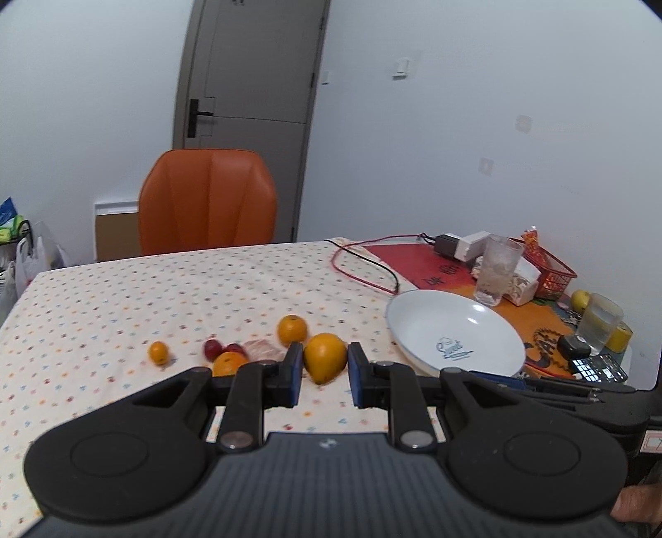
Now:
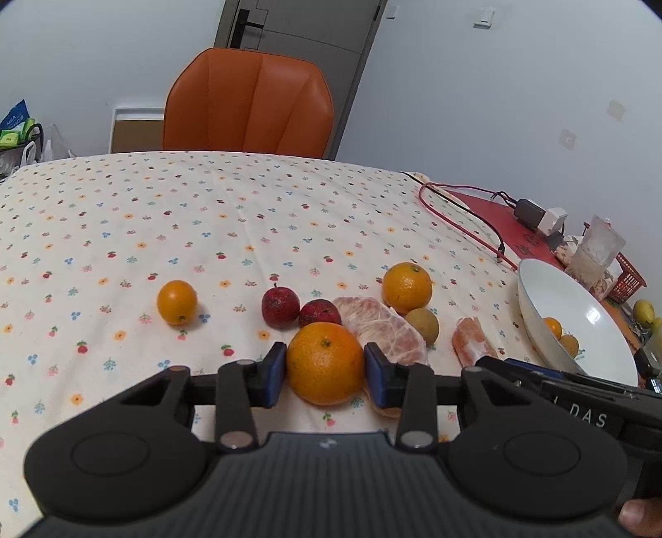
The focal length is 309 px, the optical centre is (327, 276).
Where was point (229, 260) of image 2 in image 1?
[187, 329]
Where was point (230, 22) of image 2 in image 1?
[183, 115]
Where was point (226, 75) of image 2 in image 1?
[184, 174]
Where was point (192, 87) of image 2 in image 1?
[157, 190]
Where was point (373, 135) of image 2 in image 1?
[327, 198]
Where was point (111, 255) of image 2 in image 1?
[119, 332]
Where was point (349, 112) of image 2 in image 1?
[304, 180]
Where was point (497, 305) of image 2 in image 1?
[378, 331]
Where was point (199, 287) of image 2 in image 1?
[170, 345]
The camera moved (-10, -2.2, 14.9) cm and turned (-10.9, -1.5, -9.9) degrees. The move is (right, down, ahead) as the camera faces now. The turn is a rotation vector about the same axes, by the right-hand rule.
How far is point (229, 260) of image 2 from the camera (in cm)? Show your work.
Same point in image 1: (187, 329)
Lens distortion: too large to triangulate
Depth by eye ≈ 22.8 cm
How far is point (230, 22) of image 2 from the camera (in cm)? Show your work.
Same point in image 1: (183, 115)
Lens distortion: too large to triangulate
Depth by eye ≈ 114.8 cm
